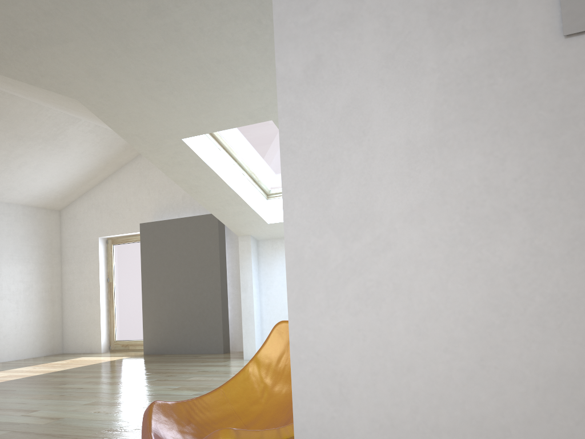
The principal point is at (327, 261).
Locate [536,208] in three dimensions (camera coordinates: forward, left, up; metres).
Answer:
(0.62, -0.26, 0.07)

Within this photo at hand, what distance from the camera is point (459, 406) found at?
0.65 metres

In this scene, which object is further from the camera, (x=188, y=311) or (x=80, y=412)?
(x=188, y=311)

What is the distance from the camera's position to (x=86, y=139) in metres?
8.18

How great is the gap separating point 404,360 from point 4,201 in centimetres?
1009

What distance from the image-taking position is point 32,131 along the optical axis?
750cm

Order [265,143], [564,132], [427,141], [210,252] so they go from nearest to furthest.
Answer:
[564,132], [427,141], [265,143], [210,252]

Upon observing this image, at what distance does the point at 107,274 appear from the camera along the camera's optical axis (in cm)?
964

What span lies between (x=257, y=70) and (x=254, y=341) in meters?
3.88

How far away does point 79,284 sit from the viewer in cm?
966

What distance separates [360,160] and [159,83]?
168 inches

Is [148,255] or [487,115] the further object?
[148,255]

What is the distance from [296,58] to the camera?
757 mm

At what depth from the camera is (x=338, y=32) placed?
73 cm

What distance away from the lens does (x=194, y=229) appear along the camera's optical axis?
829cm

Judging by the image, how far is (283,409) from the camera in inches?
72.1

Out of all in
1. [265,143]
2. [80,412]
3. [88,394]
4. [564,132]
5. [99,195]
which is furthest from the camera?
[99,195]

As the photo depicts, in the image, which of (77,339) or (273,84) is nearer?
(273,84)

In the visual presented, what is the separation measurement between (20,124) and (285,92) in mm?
7986

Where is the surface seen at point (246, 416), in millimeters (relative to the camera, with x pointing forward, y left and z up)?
(1843, 295, -565)

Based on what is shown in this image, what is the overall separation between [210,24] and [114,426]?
9.80 feet

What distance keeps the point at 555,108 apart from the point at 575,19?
0.11 m

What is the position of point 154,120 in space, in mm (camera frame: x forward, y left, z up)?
(4931, 1683, 1368)
